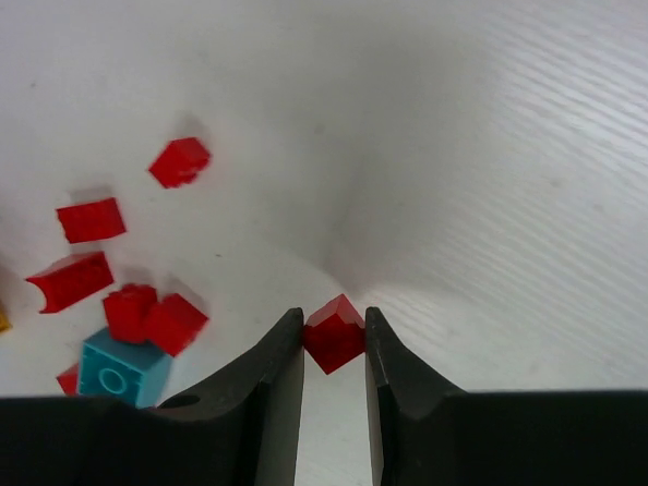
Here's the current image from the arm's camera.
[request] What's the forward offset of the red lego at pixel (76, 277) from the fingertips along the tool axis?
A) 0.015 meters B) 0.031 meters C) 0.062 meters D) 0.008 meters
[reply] B) 0.031 meters
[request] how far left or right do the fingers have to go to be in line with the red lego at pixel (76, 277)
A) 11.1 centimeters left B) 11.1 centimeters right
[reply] A) 11.1 centimeters left
